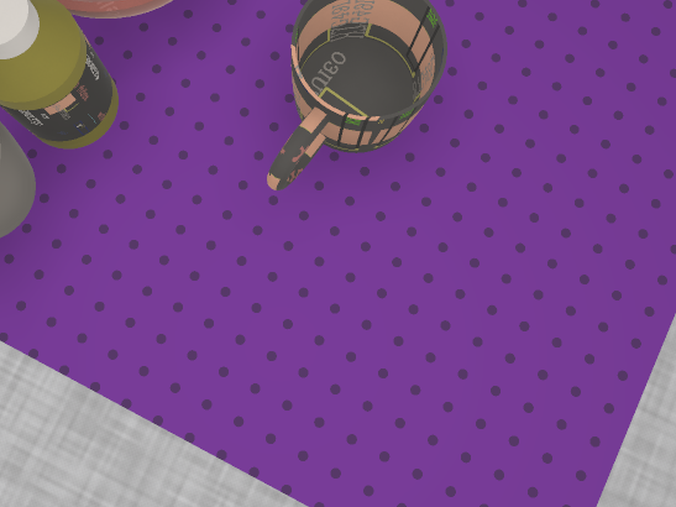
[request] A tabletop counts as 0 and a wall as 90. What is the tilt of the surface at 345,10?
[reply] 88 degrees
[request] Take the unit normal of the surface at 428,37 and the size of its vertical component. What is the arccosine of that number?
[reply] 89 degrees
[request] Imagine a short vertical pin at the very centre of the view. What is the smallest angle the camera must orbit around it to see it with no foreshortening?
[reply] 81 degrees
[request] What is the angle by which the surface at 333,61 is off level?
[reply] 0 degrees
